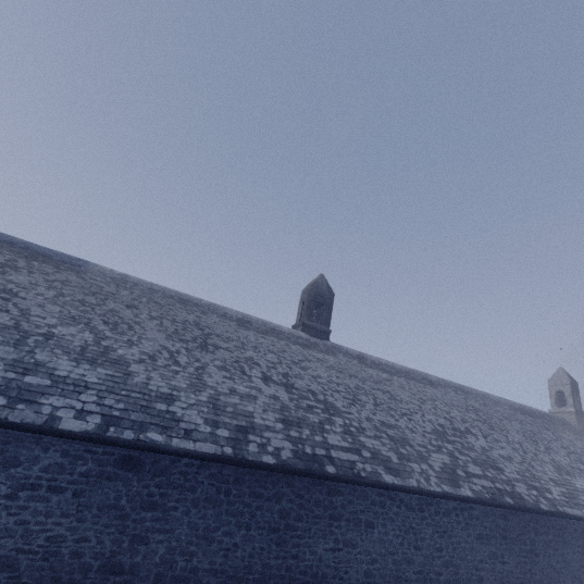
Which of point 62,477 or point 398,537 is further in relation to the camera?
point 398,537

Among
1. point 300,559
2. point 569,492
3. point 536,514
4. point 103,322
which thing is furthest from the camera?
point 569,492

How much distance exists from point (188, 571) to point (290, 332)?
11.3m

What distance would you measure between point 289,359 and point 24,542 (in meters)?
10.2

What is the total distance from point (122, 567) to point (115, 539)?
1.84ft

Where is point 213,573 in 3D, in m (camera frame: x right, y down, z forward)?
(-1.83, 6.67, 8.30)

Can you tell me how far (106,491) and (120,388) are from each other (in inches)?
98.5

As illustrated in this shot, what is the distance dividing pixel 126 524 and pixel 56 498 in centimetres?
158

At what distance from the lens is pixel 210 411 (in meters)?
10.3

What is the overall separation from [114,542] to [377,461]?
7733 millimetres

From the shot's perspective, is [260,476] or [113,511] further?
[260,476]

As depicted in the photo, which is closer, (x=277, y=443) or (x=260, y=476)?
(x=260, y=476)

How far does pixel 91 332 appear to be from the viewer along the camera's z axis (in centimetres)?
1117

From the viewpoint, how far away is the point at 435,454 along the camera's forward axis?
534 inches

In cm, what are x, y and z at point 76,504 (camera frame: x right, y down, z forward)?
(-461, 458, 767)

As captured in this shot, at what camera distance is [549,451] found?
740 inches

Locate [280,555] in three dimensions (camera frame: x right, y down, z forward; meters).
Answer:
(-0.29, 6.82, 9.01)

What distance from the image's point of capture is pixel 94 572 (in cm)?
744

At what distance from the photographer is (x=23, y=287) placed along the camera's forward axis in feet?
38.3

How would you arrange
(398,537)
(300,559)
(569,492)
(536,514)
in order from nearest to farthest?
1. (300,559)
2. (398,537)
3. (536,514)
4. (569,492)

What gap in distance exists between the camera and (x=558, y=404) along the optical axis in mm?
26981

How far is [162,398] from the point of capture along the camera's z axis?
391 inches

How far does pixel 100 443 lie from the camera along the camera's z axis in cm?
804
